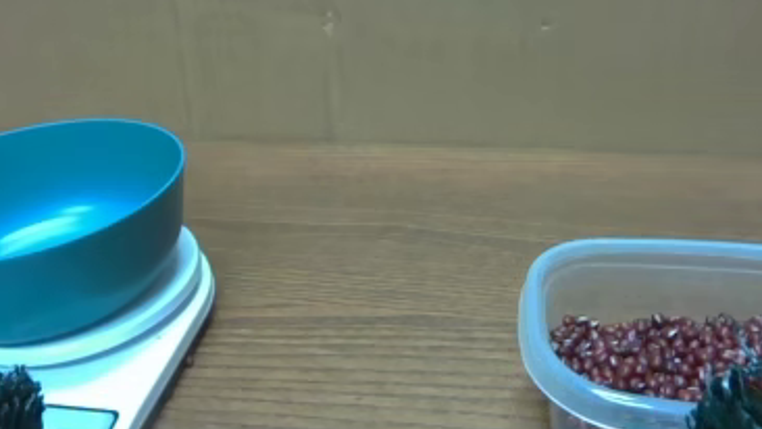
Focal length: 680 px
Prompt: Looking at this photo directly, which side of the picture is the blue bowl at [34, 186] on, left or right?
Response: Left.

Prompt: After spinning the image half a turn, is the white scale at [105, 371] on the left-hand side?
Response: No.

